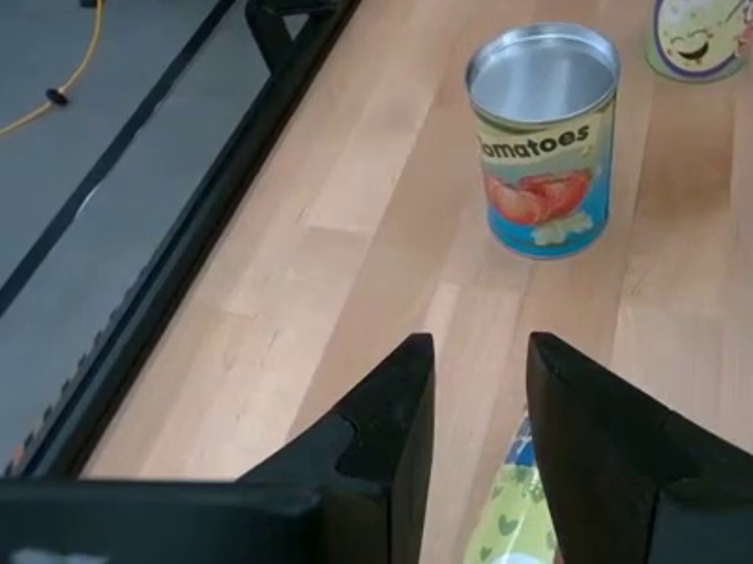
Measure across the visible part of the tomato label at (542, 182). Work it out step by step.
Physical span ≈ 6.0 cm
Opposite edges: (484, 190), (608, 175)
Span in the image = sqrt((608 - 484)^2 + (190 - 175)^2) = 125 px
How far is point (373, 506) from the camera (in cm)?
5.2
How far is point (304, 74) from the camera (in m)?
0.46
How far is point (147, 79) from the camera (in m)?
2.07
